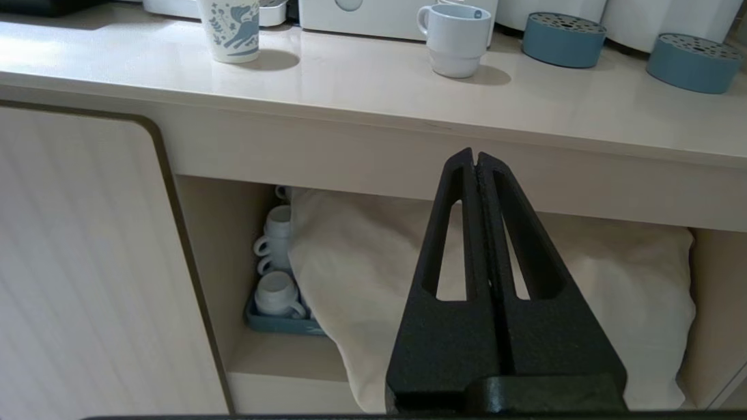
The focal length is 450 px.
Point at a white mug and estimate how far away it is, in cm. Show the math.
Pixel: (276, 293)
Edges: (278, 315), (284, 273)
Size in pixels = √((284 − 278)² + (315 − 273)²) = 42 px
Real size ≈ 7.3 cm
Distance = focal length × real size ÷ size in pixels = 450 × 7.3 ÷ 42 = 78.2 cm
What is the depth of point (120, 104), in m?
0.448
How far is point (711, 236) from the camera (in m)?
0.772
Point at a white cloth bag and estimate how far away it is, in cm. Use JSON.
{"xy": [358, 231], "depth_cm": 74.9}
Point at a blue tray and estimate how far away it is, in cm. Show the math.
Pixel: (261, 324)
Edges: (245, 309), (309, 335)
Size in pixels = √((309 − 245)² + (335 − 309)²) = 69 px
Real size ≈ 11.9 cm
Distance = focal length × real size ÷ size in pixels = 450 × 11.9 ÷ 69 = 77.6 cm
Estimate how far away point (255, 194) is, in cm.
76.5
